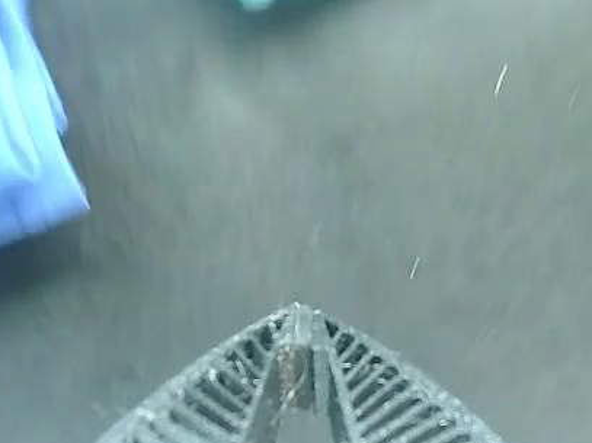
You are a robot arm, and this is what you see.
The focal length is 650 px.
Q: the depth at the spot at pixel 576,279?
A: approximately 0.192 metres
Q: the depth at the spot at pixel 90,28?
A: approximately 0.199 metres
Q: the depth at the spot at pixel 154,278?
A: approximately 0.191 metres
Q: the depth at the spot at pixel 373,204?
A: approximately 0.194 metres
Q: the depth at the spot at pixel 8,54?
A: approximately 0.176 metres
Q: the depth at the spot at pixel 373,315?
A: approximately 0.190 metres
